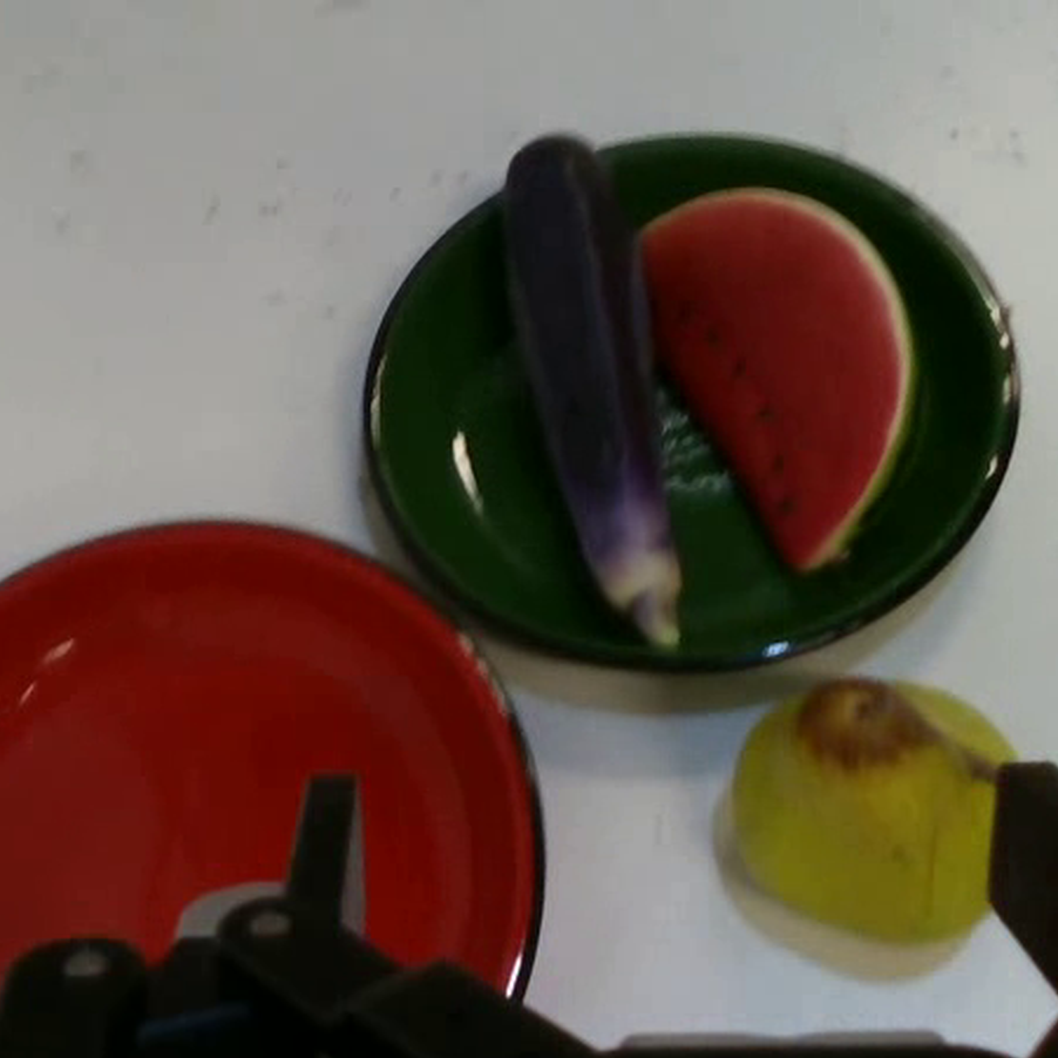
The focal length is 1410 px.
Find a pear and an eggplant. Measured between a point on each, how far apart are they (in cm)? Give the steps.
Pear: at (866, 808), depth ≈ 37.1 cm
Eggplant: at (585, 353), depth ≈ 49.3 cm
Difference across the image ≈ 14.9 cm
Depth difference = 49.3 - 37.1 = 12.2 cm
Straight-line distance = sqrt(difference across the image^2 + depth difference^2) = sqrt(14.9^2 + 12.2^2) = 19.3 cm
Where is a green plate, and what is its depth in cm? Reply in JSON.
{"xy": [465, 446], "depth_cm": 53.1}
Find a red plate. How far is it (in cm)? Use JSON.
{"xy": [125, 772], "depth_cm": 49.1}
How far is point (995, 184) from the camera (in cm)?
55.3
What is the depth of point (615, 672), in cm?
48.4
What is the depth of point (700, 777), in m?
0.461
